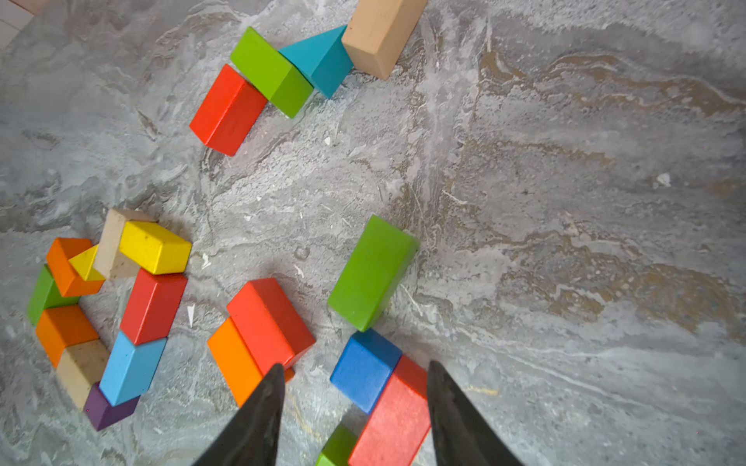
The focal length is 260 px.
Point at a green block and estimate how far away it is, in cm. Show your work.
Location: (384, 251)
Opposite edges: (347, 319), (396, 228)
Apparent size = √((396 − 347)² + (319 − 228)²) = 103 px
Actual size ≈ 6.0 cm
Depth = focal length × actual size / apparent size = 260 × 6.0 / 103 = 15.1 cm
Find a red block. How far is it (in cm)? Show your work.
Location: (231, 107)
Opposite edges: (208, 146), (247, 81)
Apparent size = √((247 − 208)² + (146 − 81)²) = 76 px
Actual size ≈ 5.9 cm
Depth = focal length × actual size / apparent size = 260 × 5.9 / 76 = 20.2 cm
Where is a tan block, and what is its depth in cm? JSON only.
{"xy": [382, 25], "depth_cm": 16.4}
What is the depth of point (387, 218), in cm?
18.5
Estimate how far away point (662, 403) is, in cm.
12.8
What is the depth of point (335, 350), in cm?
19.2
